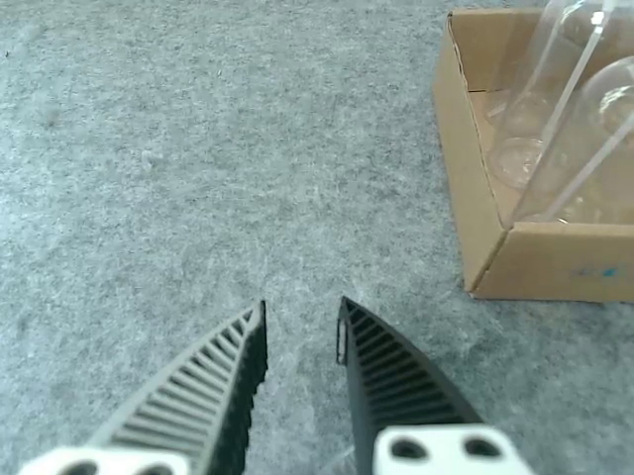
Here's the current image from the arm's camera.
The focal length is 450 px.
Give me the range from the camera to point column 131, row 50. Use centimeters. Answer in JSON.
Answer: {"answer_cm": 30.2}
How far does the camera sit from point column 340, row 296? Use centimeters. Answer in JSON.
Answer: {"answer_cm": 20.3}
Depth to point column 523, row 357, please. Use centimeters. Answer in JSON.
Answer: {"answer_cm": 18.6}
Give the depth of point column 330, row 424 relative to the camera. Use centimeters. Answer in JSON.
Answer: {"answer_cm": 17.5}
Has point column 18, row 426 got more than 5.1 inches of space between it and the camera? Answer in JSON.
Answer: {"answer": true}
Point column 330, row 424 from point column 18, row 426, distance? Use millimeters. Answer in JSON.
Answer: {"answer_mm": 126}
